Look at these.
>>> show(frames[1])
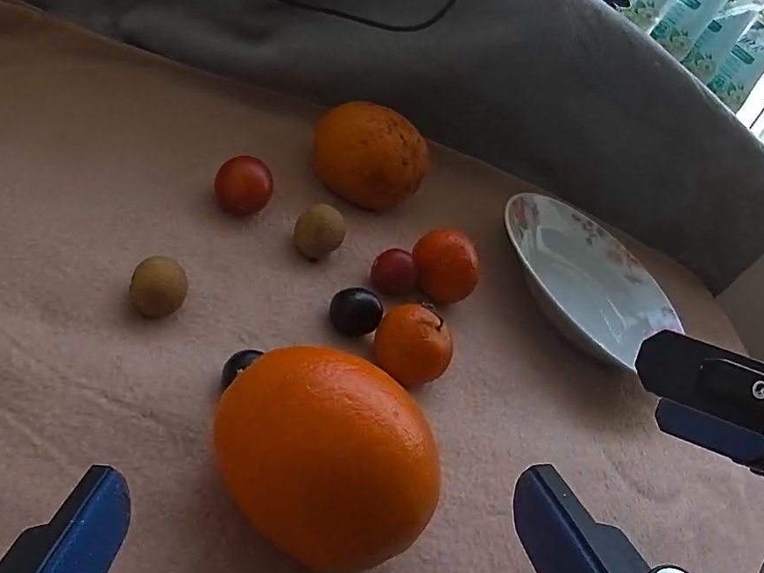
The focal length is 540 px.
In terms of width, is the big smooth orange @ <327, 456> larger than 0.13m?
no
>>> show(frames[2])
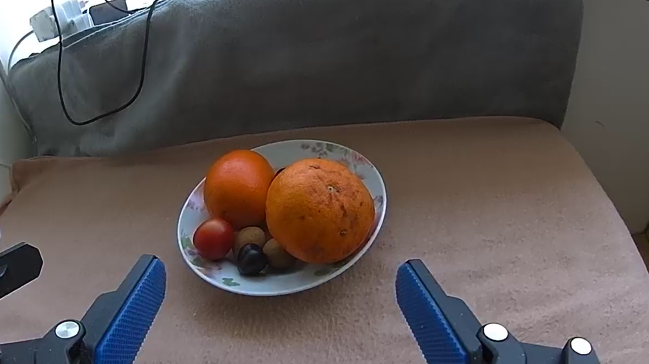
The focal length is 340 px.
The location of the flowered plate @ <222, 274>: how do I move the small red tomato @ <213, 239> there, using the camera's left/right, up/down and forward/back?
0.007m right; 0.025m down; 0.007m back
